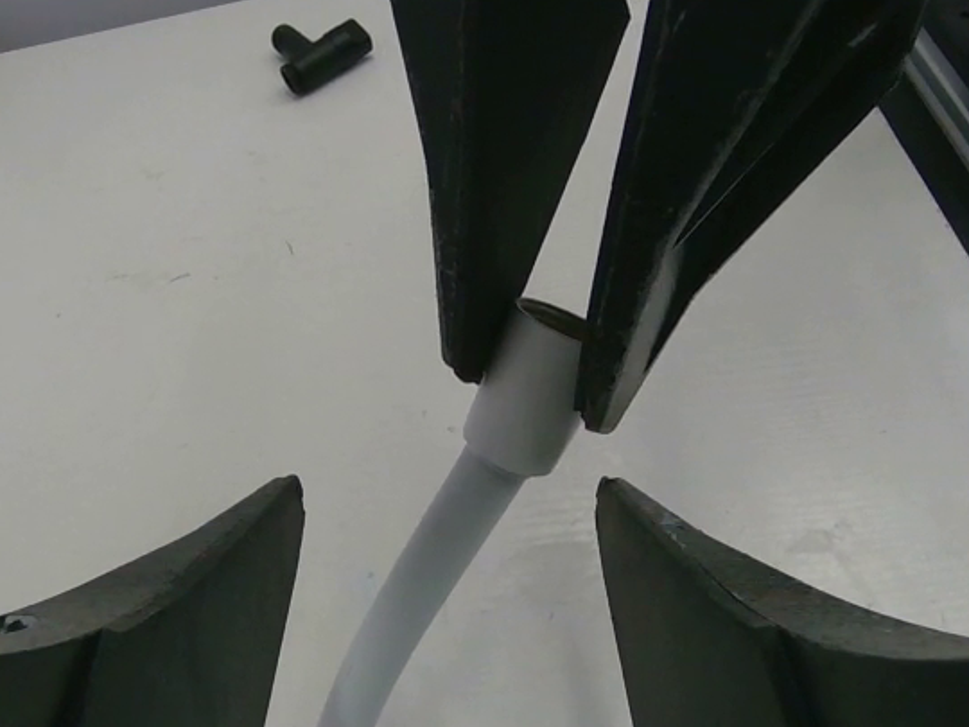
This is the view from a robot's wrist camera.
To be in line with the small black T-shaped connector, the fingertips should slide 3.7 inches to the left.
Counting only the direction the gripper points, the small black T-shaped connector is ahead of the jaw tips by 15.8 inches.
